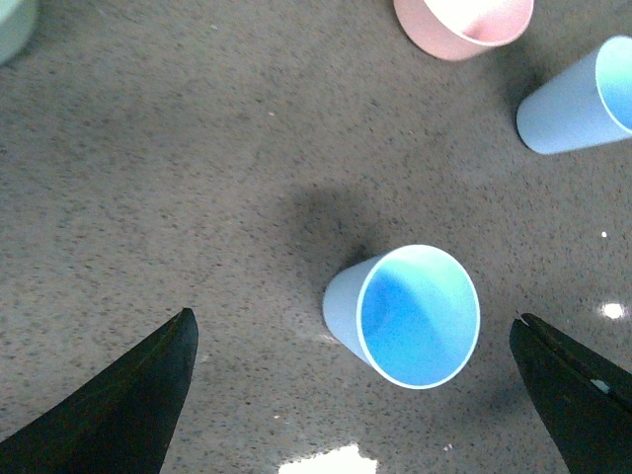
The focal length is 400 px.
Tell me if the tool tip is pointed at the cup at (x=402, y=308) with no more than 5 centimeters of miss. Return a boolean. false
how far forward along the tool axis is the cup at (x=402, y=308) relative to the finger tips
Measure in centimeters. 13.1
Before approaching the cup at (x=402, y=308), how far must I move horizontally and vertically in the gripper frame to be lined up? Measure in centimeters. 5.0 to the right / 10.2 down
